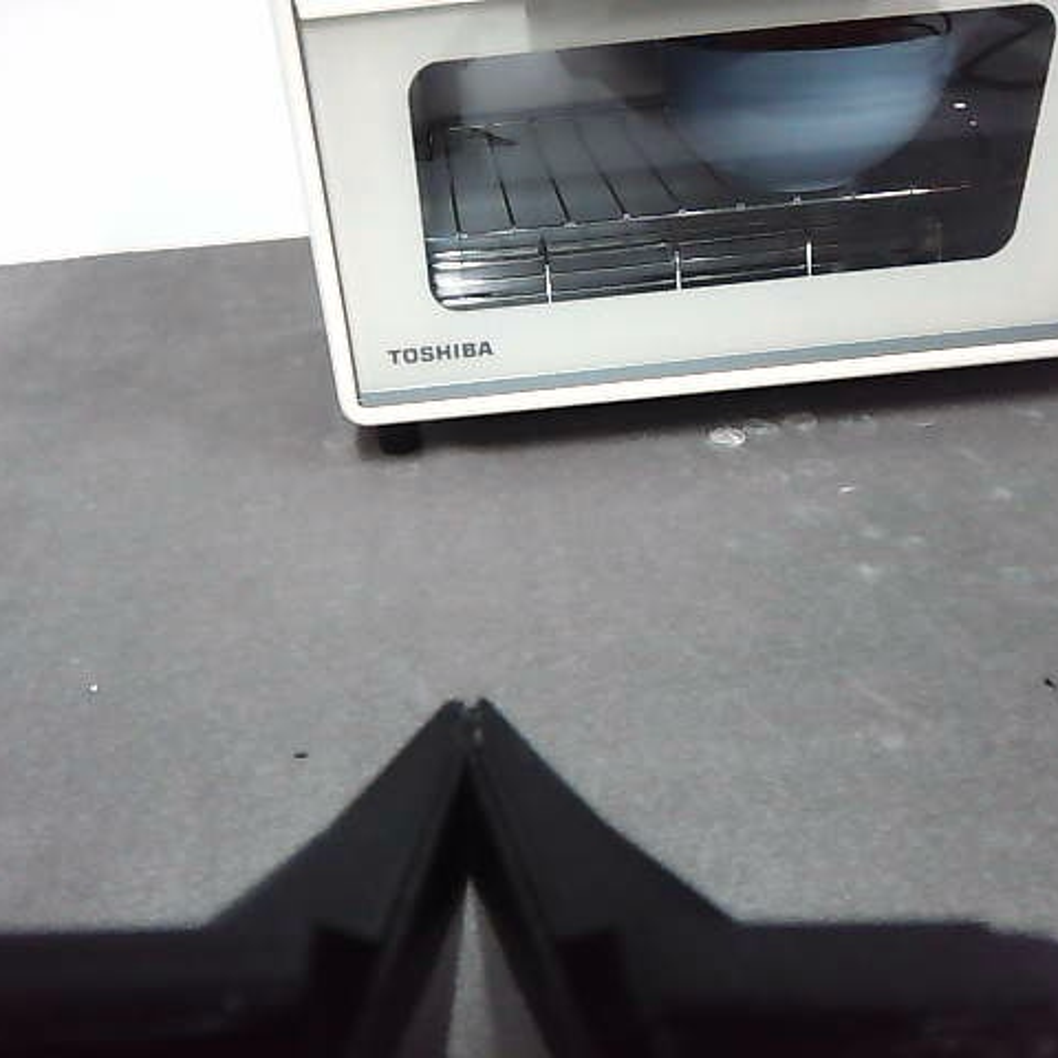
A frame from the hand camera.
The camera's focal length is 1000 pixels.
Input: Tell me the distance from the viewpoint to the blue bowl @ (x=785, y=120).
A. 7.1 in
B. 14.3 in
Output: B.
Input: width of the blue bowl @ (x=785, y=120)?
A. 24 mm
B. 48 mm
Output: B.
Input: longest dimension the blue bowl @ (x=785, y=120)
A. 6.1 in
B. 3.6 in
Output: B.
